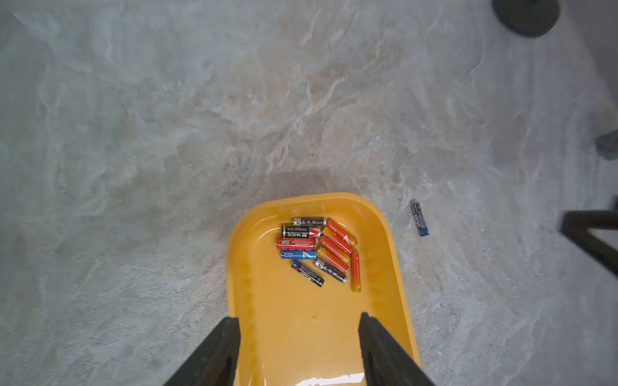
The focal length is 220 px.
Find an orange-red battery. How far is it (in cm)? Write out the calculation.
Position in the image: (331, 224)
Endpoints: (328, 221), (355, 244)
Apparent size = √((355 − 328)² + (244 − 221)²) = 35 px
True size ≈ 4.3 cm
Distance from the camera = focal length × true size ÷ apparent size = 220 × 4.3 ÷ 35 = 27.0 cm
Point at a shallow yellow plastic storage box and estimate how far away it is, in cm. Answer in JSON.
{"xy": [299, 319], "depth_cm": 24.7}
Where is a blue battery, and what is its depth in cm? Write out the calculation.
Position in the image: (301, 255)
Endpoints: (280, 254), (316, 255)
Apparent size = √((316 − 280)² + (255 − 254)²) = 36 px
True size ≈ 4.2 cm
Distance from the camera = focal length × true size ÷ apparent size = 220 × 4.2 ÷ 36 = 25.7 cm
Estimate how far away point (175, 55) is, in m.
0.298
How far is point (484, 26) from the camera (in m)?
0.357
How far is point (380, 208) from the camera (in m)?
0.284
